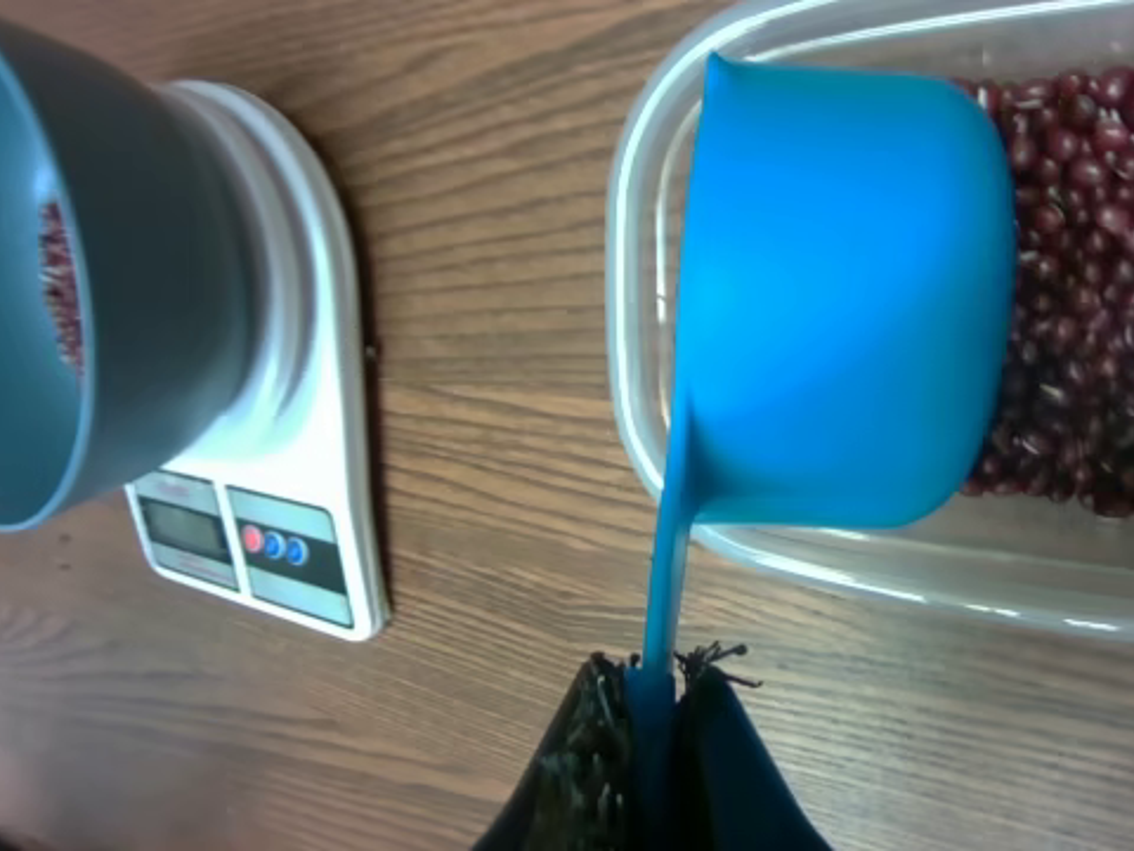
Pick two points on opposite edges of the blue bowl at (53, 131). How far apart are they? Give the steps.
Real size ≈ 13.4 cm
Edges: (88, 57), (88, 497)
Size in pixels = 497 − 57 = 440 px
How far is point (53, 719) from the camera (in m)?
0.490
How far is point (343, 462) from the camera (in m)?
0.293
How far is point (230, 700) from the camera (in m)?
0.393
